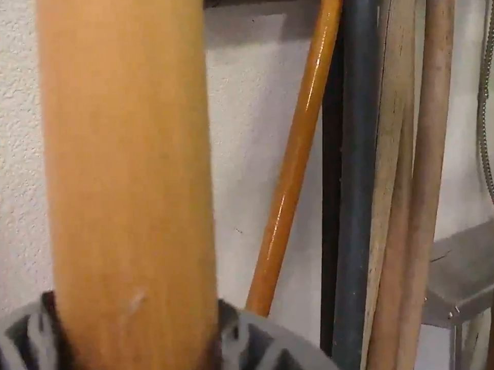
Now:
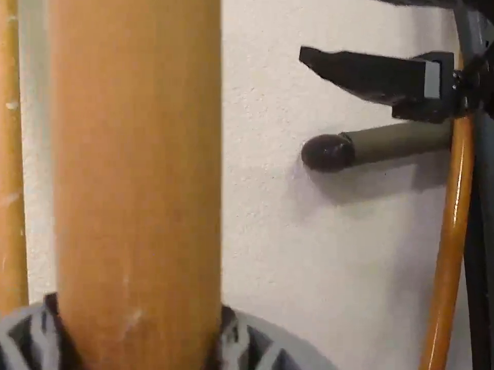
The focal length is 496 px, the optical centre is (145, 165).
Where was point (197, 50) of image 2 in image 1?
moved
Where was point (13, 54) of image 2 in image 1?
out of view
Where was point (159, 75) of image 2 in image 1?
moved
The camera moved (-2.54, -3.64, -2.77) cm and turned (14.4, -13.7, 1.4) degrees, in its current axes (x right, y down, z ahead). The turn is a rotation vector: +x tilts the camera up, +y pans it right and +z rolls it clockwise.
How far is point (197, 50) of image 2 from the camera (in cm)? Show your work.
Same point in image 1: it moved, so can't triangulate
Estimated depth ≈ 9.4 cm
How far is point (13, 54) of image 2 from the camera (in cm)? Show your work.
Same point in image 1: out of view, so can't triangulate
Estimated depth ≈ 36.2 cm
